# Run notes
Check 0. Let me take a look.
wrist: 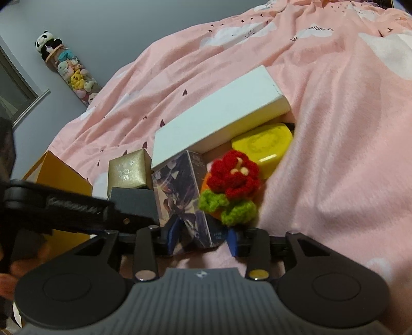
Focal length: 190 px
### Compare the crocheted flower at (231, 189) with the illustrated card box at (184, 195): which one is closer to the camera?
crocheted flower

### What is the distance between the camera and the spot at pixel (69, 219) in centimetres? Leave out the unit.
10.4

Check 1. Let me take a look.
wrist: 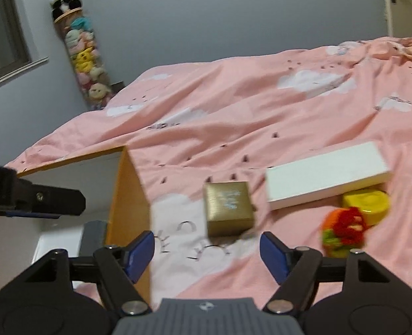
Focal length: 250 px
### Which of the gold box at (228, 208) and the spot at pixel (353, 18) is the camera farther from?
spot at pixel (353, 18)

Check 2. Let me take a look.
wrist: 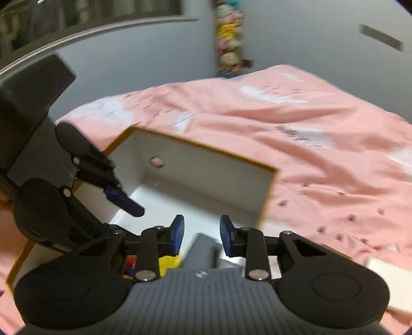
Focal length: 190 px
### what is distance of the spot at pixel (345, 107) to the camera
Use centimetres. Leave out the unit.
39.7

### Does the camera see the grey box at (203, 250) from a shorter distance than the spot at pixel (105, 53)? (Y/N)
Y

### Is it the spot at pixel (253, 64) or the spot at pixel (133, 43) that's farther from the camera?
spot at pixel (253, 64)

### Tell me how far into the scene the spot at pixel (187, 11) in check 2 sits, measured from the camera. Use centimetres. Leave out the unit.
128.5

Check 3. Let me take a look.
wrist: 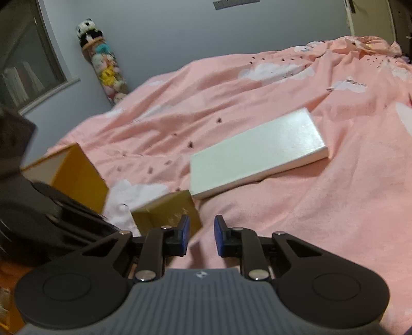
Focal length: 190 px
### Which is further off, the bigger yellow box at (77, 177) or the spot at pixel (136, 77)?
spot at pixel (136, 77)

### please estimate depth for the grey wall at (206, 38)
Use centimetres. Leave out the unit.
149.6

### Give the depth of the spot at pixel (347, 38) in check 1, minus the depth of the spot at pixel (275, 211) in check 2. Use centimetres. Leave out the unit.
127.0

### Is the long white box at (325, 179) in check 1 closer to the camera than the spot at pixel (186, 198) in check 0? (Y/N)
N

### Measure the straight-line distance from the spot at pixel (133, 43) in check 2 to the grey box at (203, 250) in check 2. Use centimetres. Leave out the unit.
149.0

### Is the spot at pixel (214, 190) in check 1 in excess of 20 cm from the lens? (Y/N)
Y

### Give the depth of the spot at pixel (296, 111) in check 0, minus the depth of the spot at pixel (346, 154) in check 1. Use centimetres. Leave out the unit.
-12.9

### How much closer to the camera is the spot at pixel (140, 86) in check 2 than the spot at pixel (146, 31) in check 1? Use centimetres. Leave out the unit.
40.9

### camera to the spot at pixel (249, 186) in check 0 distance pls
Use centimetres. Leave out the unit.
10.0

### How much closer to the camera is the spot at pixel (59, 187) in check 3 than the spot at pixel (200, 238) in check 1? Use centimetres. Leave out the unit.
10.4

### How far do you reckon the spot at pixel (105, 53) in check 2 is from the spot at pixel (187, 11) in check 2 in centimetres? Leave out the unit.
88.7

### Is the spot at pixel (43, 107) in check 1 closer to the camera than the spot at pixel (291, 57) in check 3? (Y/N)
N

